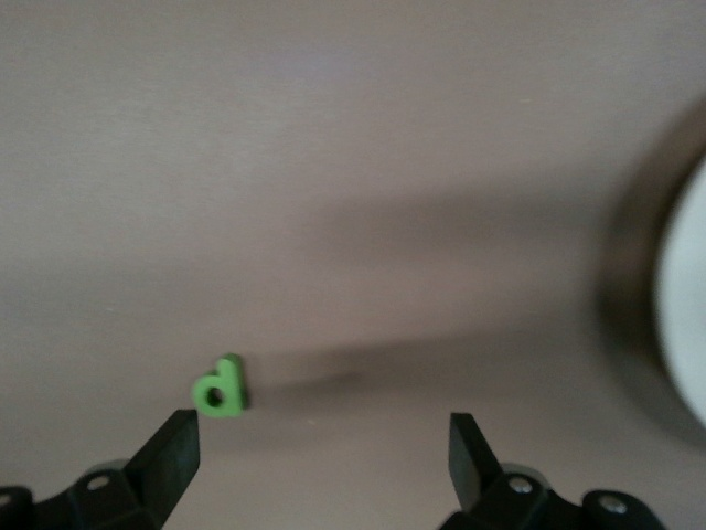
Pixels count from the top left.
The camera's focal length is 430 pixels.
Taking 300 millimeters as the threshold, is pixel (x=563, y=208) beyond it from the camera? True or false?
false
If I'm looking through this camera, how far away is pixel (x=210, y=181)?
The camera is 20.1 centimeters from pixel (x=210, y=181).
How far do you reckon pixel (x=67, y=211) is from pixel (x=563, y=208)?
~23.7 centimeters
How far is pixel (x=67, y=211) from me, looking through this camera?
Maybe 20.8 centimeters.
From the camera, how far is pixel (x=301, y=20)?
Pixel (x=301, y=20) sits about 18.4 centimeters away.
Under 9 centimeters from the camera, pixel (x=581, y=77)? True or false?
false
